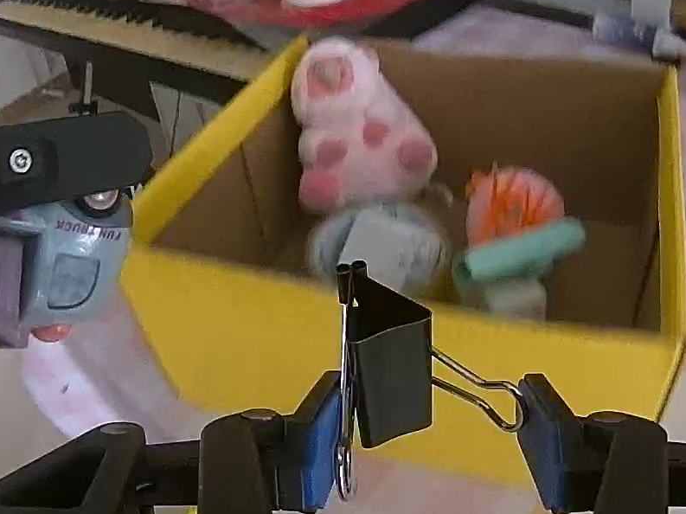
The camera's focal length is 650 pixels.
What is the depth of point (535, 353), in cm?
22.3
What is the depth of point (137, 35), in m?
0.753
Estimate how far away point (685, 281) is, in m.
0.226
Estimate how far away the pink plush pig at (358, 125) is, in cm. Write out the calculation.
Physical span ≈ 10.1 cm
Edge pixels: (343, 39), (372, 201)
Apparent span = sqrt((372 - 343)^2 + (201 - 39)^2) = 165 px
Distance = focal length * physical span / apparent span = 650 * 10.1 / 165 = 39.8 cm
